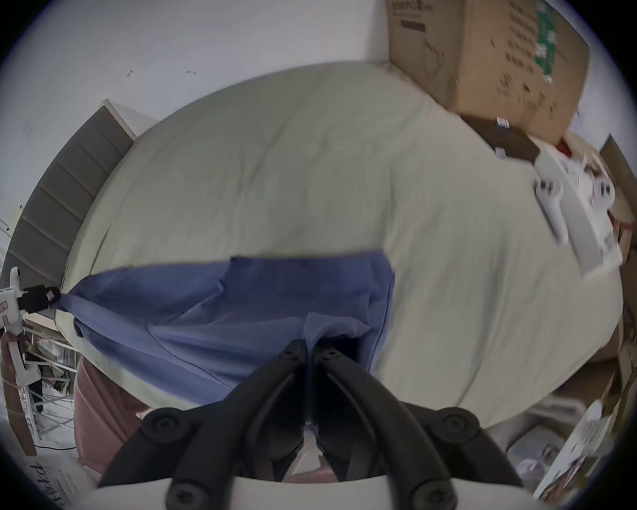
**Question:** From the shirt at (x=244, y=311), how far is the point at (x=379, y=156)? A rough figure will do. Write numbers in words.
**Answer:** Twenty-nine centimetres.

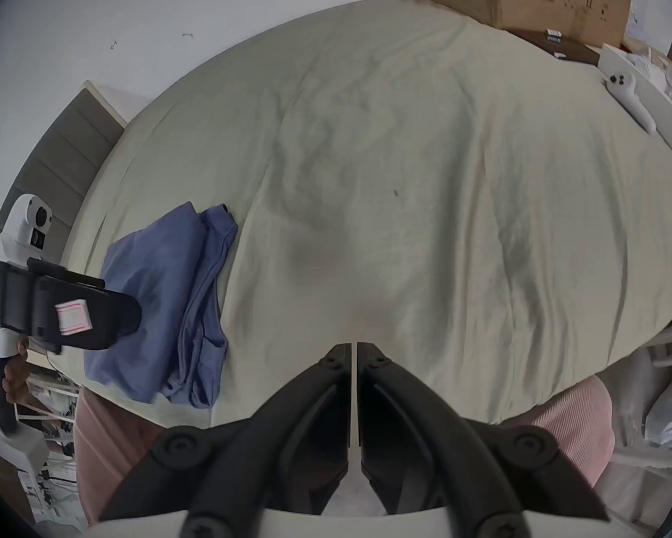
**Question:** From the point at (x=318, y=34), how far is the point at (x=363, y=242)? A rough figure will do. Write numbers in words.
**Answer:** Fifty-eight centimetres.

